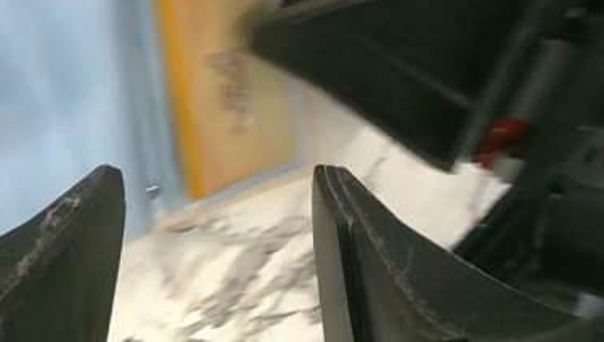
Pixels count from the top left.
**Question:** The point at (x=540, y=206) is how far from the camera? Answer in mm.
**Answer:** Roughly 433 millimeters.

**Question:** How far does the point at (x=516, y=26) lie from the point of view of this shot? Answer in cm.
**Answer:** The point at (x=516, y=26) sits about 19.5 centimeters away.

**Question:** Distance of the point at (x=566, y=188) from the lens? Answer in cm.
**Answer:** Roughly 43.8 centimeters.

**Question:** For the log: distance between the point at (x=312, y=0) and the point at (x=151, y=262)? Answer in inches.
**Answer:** 4.4 inches or so.

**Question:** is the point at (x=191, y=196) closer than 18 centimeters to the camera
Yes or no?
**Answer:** no

